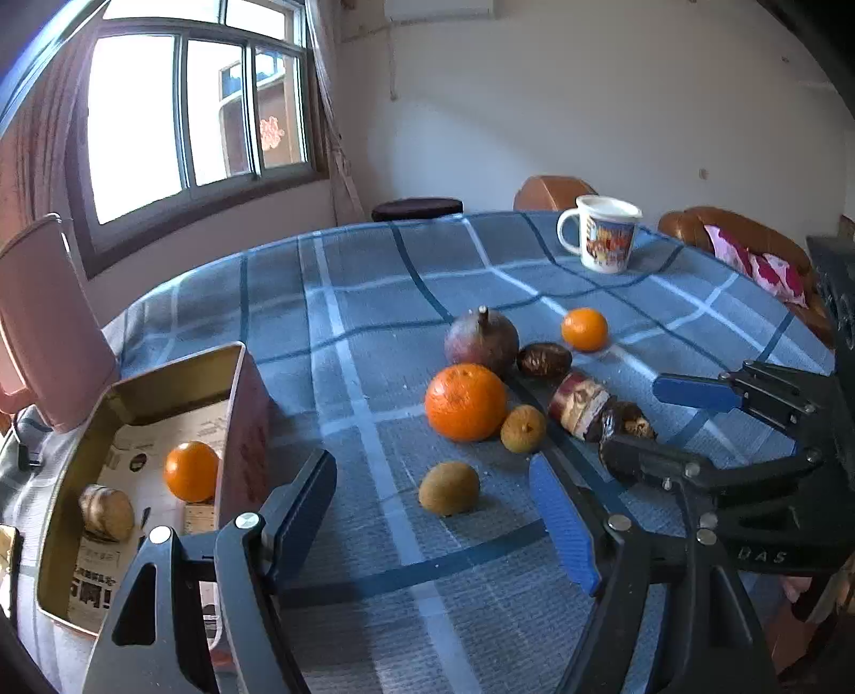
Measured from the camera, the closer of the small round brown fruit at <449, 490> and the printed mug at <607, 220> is the small round brown fruit.
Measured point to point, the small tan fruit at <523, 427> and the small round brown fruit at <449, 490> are 5.4 centimeters apart.
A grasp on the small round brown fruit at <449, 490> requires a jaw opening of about 2.8 centimeters.
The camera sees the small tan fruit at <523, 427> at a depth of 16.7 centimeters.
